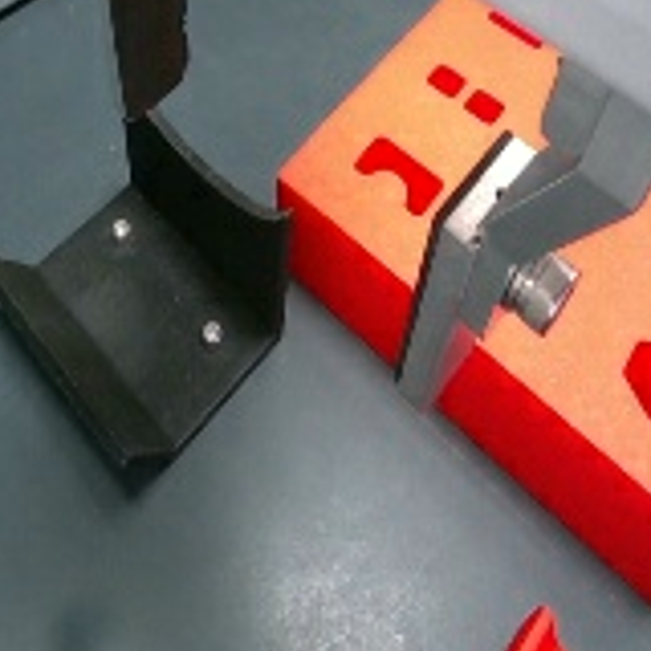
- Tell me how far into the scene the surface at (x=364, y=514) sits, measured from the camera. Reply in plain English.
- Maybe 306mm.
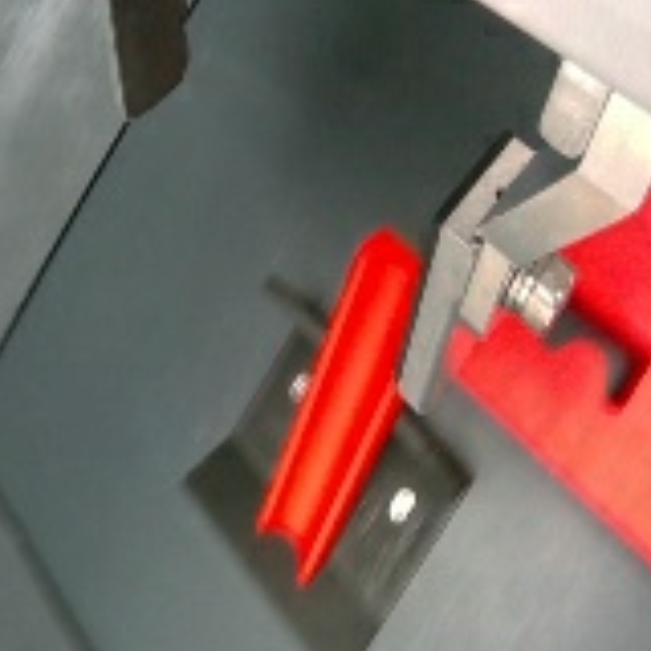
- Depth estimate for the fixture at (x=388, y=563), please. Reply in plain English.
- Maybe 355mm.
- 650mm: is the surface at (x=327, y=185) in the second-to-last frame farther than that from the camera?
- No
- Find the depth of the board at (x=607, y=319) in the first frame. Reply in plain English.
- I'd say 311mm.
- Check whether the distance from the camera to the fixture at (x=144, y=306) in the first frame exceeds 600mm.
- No
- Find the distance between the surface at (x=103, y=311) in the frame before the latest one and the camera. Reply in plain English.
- Estimated at 329mm.
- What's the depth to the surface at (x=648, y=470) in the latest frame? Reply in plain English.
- Estimated at 290mm.
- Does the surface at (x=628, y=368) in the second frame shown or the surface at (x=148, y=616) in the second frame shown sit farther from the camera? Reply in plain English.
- The surface at (x=148, y=616) in the second frame shown, by depth.
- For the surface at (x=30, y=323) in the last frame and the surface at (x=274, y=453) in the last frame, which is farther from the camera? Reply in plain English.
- The surface at (x=30, y=323) in the last frame is further.
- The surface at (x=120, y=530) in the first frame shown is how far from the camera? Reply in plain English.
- 285mm.
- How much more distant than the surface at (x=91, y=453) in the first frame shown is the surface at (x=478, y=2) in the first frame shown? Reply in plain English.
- It's 115mm farther away.
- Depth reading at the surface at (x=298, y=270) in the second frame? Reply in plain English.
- I'd say 392mm.
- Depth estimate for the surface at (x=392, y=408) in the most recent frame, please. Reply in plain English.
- The surface at (x=392, y=408) in the most recent frame sits about 288mm away.
